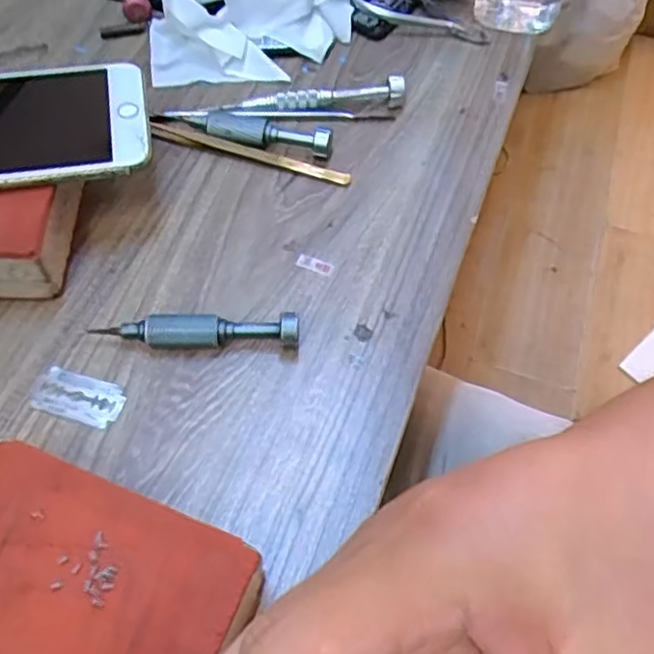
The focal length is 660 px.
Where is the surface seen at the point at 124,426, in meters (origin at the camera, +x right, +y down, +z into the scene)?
(-0.092, 0.045, 0.300)

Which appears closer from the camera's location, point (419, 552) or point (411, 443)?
point (419, 552)

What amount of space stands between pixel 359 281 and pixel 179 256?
9.6cm

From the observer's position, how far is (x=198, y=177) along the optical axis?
380mm

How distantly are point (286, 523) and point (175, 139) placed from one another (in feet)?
0.768

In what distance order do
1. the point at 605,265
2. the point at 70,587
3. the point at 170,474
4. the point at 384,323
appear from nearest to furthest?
the point at 70,587 < the point at 170,474 < the point at 384,323 < the point at 605,265

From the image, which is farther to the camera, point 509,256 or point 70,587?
point 509,256

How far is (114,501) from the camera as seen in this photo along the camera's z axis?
24.3 cm

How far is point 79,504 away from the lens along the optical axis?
241mm

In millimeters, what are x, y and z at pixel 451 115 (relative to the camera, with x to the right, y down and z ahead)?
(79, -133, 415)

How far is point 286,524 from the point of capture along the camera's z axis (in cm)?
28.1

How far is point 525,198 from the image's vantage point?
1.407m

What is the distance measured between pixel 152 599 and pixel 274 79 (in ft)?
1.054

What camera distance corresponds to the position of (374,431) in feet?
0.997

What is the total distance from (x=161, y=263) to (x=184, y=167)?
7.0cm

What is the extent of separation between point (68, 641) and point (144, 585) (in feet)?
0.093

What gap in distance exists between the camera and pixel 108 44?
0.437 m

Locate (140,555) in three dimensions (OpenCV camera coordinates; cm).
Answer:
(-6.6, 8.1, 23.3)

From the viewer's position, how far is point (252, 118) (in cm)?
39.2

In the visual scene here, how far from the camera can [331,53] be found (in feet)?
1.448

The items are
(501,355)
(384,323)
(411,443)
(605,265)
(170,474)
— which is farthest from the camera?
(605,265)

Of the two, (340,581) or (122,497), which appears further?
(122,497)

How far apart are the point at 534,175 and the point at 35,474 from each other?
1.369 metres
